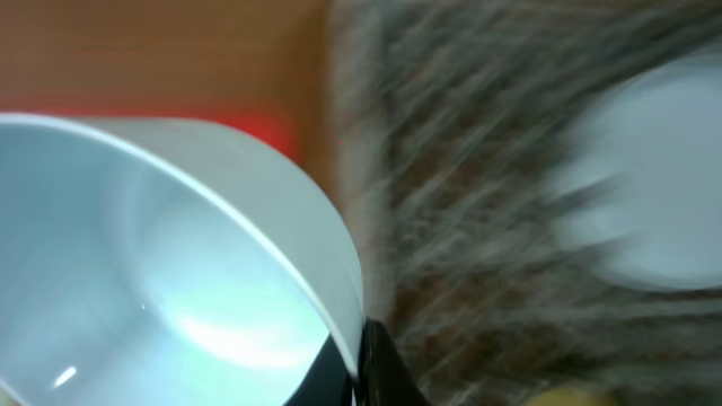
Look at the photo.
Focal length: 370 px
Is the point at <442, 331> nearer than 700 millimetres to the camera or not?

yes

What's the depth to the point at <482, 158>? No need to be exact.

372 millimetres

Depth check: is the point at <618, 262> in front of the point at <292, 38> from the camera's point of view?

yes

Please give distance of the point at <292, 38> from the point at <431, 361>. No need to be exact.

369 millimetres

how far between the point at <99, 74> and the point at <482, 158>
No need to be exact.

433 millimetres

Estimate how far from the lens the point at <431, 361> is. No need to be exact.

334 millimetres

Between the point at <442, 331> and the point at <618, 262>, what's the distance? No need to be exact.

171 millimetres

